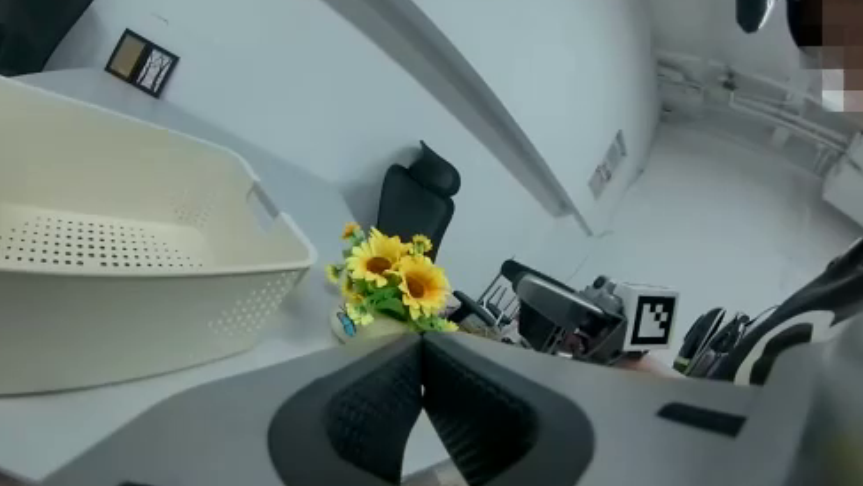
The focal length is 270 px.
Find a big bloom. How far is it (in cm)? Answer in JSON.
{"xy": [420, 279], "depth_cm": 36.6}
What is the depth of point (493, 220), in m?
1.66
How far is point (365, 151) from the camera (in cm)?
107.6
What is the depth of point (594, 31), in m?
1.19
